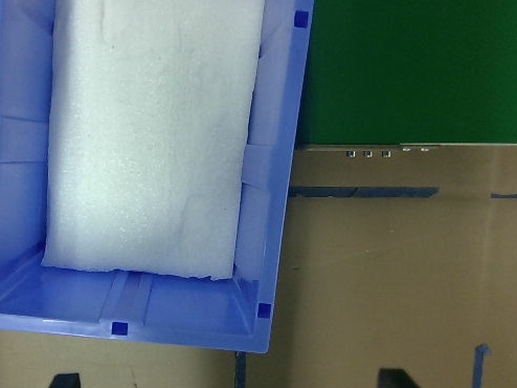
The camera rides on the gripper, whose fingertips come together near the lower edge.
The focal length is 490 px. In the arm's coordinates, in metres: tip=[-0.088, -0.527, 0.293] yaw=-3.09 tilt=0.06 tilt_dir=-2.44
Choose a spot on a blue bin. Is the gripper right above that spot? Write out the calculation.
Blue bin: pixel (16, 294)
Where the gripper would land: (191, 251)
Error right in the picture ≈ -0.132 m
Error up in the picture ≈ -0.016 m
Picture right, in the arm's axes = (cos(yaw), sin(yaw)) = (cos(-3.09), sin(-3.09)) = (-0.999, -0.052)
Picture up, in the arm's axes = (-sin(yaw), cos(yaw)) = (0.052, -0.999)
Move = error right * picture right + error up * picture up = -0.132 * (-0.999, -0.052) + (-0.016) * (0.052, -0.999) = (0.131, 0.023) m
Goal = tip + move = (-0.088, -0.527) + (0.131, 0.023) = (0.043, -0.504) m
Distance to move = sqrt(0.131^2 + 0.023^2) = 0.133 m
Lined up (within 0.02 m)? 0.133 >= 0.02, so no
